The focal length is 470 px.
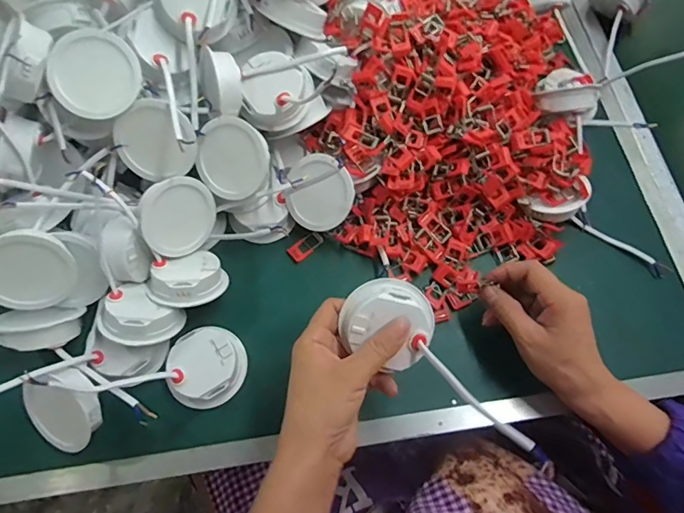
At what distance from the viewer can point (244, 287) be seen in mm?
462

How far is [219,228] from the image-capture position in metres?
0.479

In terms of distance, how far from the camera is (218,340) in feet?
1.401

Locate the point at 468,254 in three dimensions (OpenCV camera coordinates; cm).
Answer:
(12.7, -0.2, 47.5)

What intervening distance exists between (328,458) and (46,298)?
11.00 inches

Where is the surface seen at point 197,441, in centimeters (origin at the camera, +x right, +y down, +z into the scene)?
(-12.6, 16.2, 41.5)

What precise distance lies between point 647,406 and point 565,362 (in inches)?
2.91

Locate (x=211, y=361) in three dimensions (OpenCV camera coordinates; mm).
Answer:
(-115, 93, 418)

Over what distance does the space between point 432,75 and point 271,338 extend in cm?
30.0

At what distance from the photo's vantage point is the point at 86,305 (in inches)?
17.33

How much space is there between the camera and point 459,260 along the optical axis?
18.47 inches

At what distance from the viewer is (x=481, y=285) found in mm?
418

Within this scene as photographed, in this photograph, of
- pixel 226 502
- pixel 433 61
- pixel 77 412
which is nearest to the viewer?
pixel 77 412

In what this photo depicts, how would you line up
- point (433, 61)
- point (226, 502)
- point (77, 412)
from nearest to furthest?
point (77, 412) → point (433, 61) → point (226, 502)

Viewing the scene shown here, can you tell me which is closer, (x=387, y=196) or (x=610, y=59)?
(x=387, y=196)

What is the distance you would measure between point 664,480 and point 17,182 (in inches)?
22.44

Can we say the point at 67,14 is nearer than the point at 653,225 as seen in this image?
Yes

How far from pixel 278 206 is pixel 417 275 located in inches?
6.13

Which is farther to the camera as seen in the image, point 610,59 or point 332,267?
point 610,59

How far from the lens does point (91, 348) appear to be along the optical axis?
42.0 centimetres

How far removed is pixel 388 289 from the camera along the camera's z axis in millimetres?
351

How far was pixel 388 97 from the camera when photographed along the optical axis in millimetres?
472

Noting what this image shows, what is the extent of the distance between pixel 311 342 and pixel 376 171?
20.0 cm
